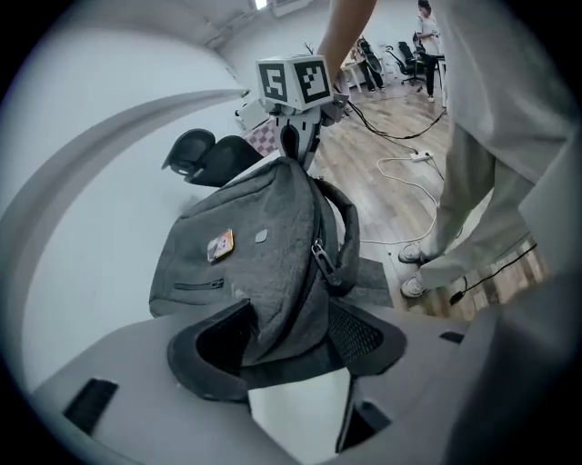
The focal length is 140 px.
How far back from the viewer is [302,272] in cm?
9.9

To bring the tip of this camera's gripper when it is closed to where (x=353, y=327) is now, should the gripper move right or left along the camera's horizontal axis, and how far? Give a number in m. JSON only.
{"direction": "right", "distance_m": 0.023}

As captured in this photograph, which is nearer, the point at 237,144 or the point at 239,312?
the point at 239,312

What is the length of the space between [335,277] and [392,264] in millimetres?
879

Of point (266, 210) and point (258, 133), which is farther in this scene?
point (258, 133)

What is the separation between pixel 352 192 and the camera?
113.4 centimetres

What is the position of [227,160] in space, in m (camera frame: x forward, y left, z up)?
(0.583, 0.310, 0.347)

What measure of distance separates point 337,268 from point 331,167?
1.59 meters

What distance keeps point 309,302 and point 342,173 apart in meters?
1.47

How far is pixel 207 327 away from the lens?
48 mm

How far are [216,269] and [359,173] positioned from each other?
140.5 centimetres

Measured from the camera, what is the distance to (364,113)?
1.71 metres

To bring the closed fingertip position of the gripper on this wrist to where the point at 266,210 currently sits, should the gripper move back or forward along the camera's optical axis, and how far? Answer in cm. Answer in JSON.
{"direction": "forward", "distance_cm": 5.6}

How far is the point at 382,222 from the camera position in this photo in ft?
2.88

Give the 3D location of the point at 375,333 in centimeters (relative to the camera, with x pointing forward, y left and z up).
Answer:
(4.6, -3.6, -4.4)

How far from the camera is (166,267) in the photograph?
0.25 metres

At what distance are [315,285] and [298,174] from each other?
116 mm

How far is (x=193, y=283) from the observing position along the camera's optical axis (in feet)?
0.71

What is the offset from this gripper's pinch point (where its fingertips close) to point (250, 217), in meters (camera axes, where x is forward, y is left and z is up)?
(0.080, 0.067, 0.074)

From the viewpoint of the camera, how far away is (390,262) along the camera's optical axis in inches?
29.22

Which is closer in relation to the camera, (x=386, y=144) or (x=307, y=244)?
(x=307, y=244)

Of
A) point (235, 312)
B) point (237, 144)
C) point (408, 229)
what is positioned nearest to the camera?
point (235, 312)

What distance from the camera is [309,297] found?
0.10 meters

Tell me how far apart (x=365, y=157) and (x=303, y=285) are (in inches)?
63.30

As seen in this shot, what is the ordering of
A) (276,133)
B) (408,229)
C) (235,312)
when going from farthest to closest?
(408,229)
(276,133)
(235,312)

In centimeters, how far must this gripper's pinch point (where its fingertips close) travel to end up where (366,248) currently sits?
90.2

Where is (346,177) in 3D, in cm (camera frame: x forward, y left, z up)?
(124.8, -53.9, 53.8)
